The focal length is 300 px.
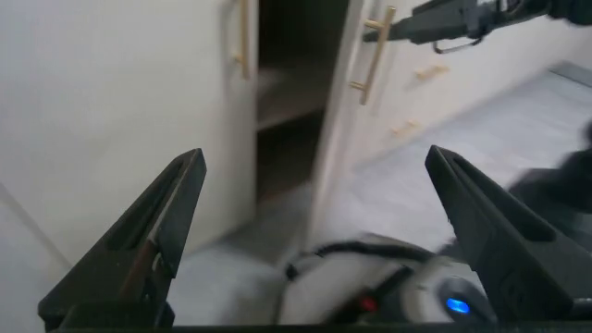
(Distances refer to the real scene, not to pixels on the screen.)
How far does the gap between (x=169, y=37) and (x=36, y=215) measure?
0.32m

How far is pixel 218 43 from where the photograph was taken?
43.1cm

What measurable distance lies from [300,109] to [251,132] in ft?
0.48

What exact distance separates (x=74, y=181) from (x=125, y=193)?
8.4 centimetres

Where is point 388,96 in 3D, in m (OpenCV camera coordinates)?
(0.271, -0.214, 0.861)

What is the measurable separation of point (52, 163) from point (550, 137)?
6.378ft

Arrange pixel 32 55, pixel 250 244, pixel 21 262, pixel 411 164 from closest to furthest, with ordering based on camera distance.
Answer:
pixel 32 55 → pixel 21 262 → pixel 250 244 → pixel 411 164

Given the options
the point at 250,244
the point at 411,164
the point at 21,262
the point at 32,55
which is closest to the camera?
the point at 32,55

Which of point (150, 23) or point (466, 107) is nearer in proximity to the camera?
point (150, 23)

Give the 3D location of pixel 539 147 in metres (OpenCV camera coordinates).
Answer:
(1.169, -0.111, 1.403)

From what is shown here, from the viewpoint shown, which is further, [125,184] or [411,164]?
[411,164]

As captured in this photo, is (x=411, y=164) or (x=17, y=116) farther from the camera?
(x=411, y=164)

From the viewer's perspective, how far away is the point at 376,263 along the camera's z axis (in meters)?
0.67

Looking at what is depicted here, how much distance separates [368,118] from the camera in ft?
2.86

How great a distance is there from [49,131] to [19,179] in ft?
0.26

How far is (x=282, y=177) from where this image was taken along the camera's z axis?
2.884 feet

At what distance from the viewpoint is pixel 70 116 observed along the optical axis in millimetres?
368

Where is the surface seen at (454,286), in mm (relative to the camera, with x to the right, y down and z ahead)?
(225, 161, 415)

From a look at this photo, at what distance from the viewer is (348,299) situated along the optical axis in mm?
603

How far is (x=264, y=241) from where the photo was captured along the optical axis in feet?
2.86

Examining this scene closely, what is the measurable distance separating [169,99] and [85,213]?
234 millimetres

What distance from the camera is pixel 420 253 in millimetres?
676

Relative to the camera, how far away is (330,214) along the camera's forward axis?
3.091 ft
